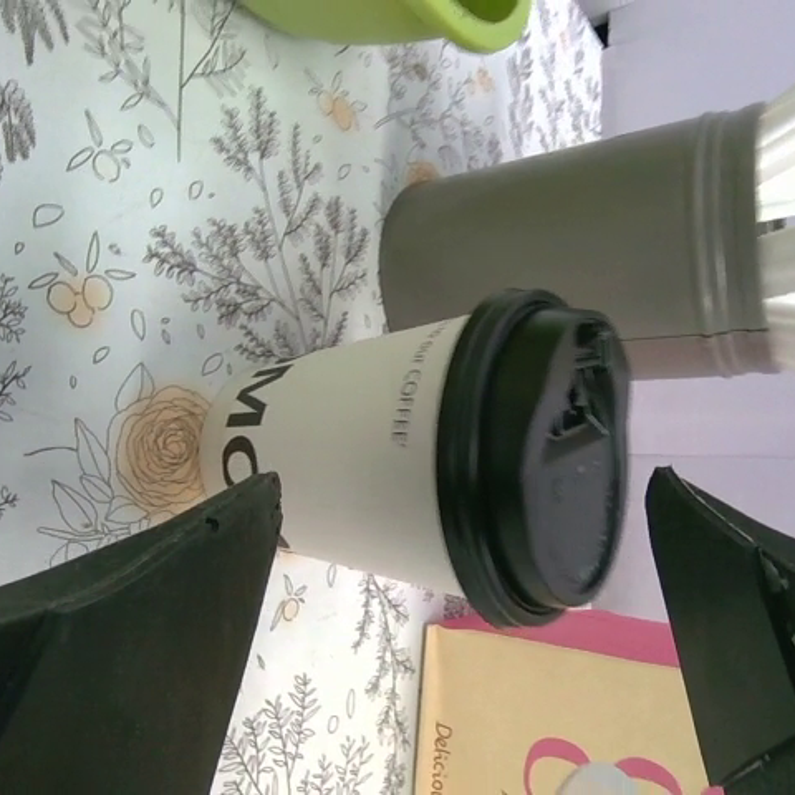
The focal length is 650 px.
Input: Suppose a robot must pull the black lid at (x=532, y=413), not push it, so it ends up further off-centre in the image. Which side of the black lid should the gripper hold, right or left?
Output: Right
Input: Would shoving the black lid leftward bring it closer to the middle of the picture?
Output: Yes
